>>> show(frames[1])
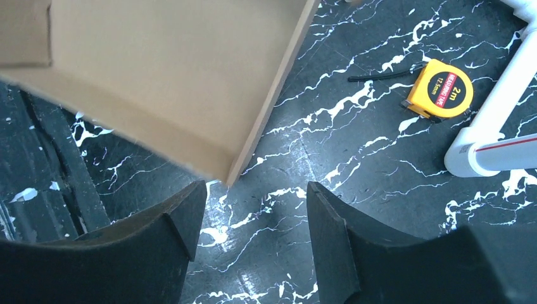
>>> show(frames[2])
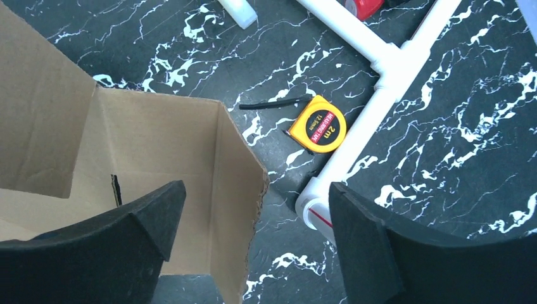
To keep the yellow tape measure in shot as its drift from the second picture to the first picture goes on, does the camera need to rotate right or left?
right
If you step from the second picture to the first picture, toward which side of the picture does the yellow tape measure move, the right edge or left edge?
right edge
